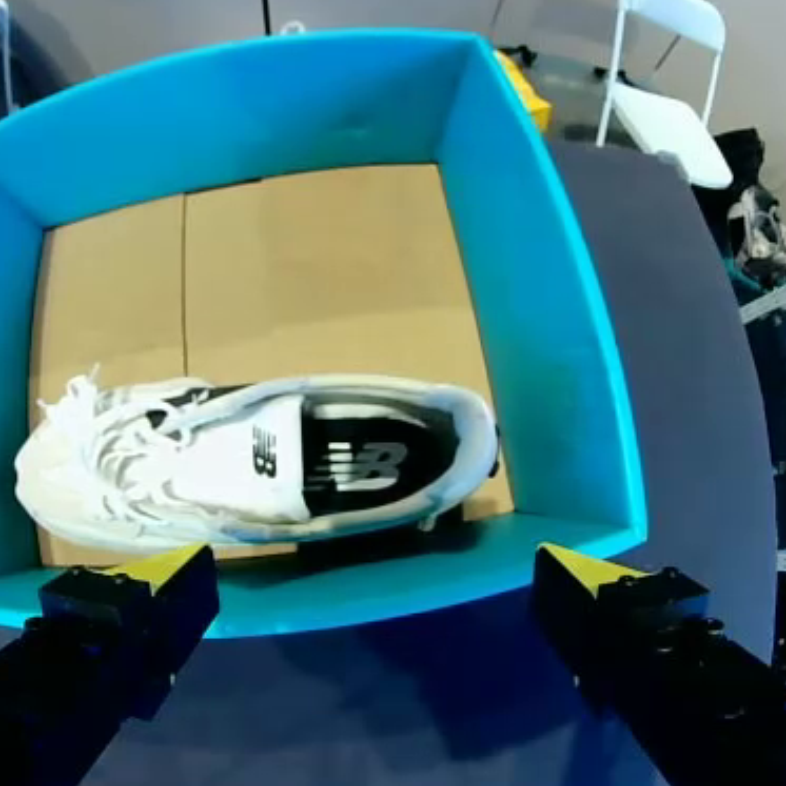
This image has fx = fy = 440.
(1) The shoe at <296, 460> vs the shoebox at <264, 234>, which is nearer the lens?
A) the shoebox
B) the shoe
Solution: B)
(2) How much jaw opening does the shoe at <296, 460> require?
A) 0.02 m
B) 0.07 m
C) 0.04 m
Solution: B)
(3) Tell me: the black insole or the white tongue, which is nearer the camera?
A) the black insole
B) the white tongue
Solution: B)
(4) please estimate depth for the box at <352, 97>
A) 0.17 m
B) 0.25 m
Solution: B)
